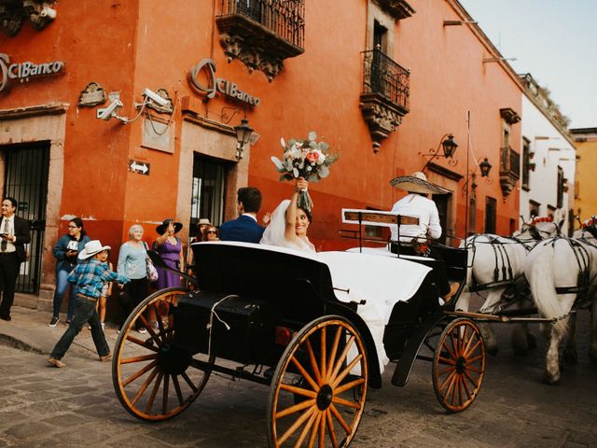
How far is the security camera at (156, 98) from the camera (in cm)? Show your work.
Opposite edges: (142, 91), (167, 104)
Physical size ≈ 36.9 cm
Apparent size = √((167 - 142)² + (104 - 91)²) = 28 px
Focal length ≈ 580 px
Distance from the camera = focal length × physical size / apparent size = 580 × 36.9 / 28 = 764.4 cm
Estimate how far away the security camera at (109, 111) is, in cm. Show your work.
Opposite edges: (96, 118), (122, 103)
Physical size ≈ 38.5 cm
Apparent size = √((122 - 96)² + (118 - 103)²) = 30 px
Distance from the camera = focal length × physical size / apparent size = 580 × 38.5 / 30 = 744.3 cm
